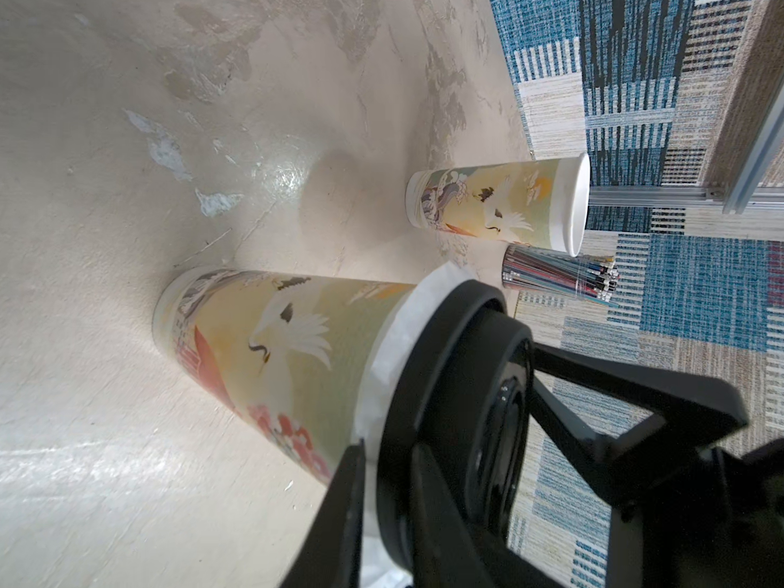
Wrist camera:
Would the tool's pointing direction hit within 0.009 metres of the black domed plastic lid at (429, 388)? nope
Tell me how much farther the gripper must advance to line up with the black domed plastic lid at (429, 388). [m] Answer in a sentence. To be level with the black domed plastic lid at (429, 388), the gripper must still advance 0.006 metres.
